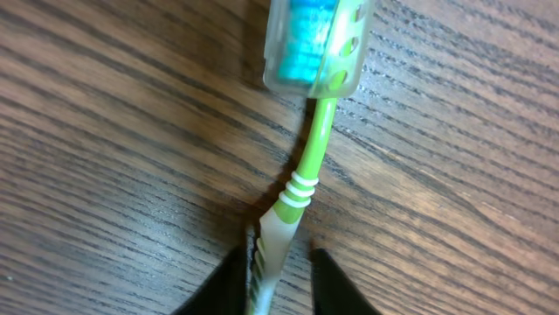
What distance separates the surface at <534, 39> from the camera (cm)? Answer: Approx. 8.6 cm
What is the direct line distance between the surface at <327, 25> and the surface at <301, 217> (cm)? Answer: Approx. 5.9 cm
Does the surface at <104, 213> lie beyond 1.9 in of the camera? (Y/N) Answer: Y
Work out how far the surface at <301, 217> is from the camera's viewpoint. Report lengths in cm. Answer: Approx. 9.6 cm
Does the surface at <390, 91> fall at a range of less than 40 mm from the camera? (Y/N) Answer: N
